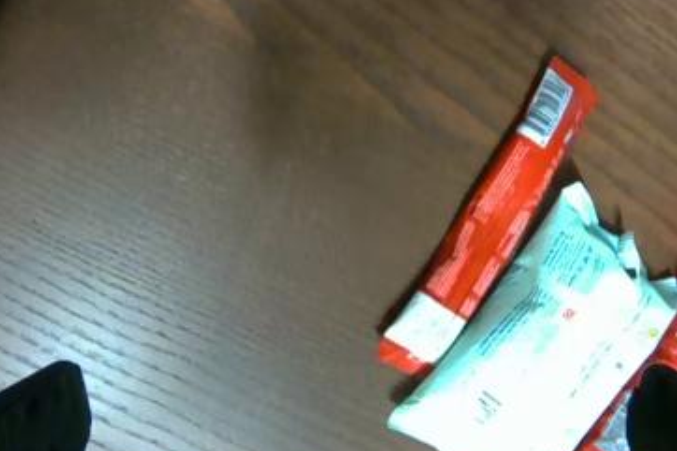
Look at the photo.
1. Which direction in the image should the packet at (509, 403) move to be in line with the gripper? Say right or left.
Left
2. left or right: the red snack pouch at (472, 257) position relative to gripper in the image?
Right
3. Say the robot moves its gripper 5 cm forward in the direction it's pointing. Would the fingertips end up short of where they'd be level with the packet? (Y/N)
Y
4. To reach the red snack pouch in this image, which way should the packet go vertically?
Up
